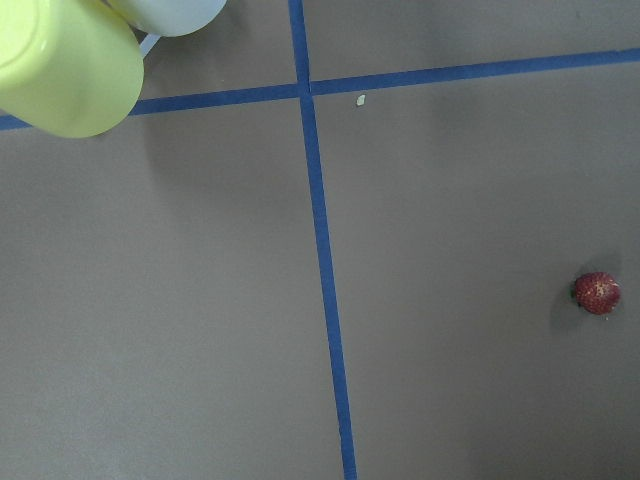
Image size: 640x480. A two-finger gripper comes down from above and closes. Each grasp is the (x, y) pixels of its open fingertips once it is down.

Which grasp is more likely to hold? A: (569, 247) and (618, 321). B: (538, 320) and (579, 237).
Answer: A

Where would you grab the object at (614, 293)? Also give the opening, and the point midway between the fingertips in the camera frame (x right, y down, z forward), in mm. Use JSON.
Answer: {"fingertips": [[551, 302], [621, 278]], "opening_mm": 57, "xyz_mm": [201, 36, 350]}

